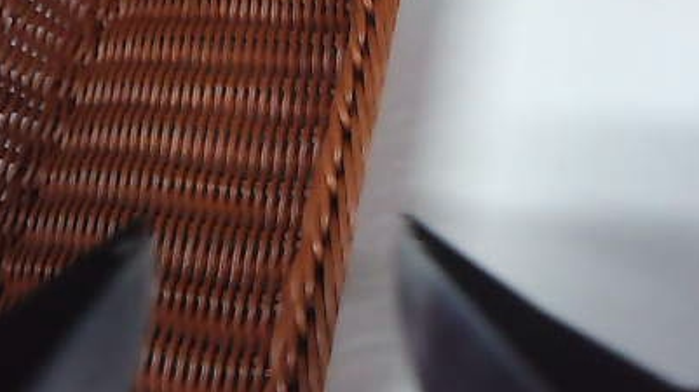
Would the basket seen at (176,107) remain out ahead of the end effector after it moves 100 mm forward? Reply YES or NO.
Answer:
YES
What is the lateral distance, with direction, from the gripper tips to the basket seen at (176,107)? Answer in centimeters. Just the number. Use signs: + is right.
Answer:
-4.2
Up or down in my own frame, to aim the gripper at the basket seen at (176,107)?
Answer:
down
